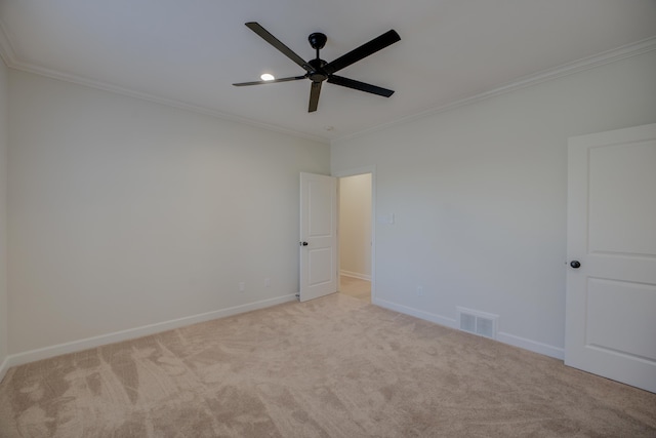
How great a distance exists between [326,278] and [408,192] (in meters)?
2.01

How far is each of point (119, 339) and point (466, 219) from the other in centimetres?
405

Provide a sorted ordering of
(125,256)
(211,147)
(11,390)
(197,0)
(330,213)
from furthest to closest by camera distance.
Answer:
(330,213)
(211,147)
(125,256)
(11,390)
(197,0)

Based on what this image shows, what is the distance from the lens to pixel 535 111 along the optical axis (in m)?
2.69

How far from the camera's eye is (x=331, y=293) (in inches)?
187

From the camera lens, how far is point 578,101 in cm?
246

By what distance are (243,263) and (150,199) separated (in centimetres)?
139

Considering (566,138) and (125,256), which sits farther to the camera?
(125,256)

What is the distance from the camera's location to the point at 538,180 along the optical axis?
2.67 m

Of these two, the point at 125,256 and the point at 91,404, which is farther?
the point at 125,256

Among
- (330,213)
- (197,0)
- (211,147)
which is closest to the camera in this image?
(197,0)

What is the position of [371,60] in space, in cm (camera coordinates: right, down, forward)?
(38, -138, 237)

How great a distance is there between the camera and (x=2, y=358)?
2.30 metres

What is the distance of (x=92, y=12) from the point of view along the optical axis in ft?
6.09

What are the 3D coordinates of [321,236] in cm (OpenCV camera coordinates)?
(-11, 29, 462)

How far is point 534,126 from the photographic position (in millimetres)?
2693

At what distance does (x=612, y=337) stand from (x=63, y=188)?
5.07m

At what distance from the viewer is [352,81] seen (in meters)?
2.16

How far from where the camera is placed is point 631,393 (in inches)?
81.1

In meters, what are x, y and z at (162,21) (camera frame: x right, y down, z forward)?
(-1.17, -1.39, 1.93)

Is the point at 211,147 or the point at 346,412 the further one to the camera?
the point at 211,147

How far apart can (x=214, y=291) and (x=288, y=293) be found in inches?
45.6

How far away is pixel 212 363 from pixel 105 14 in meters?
2.82
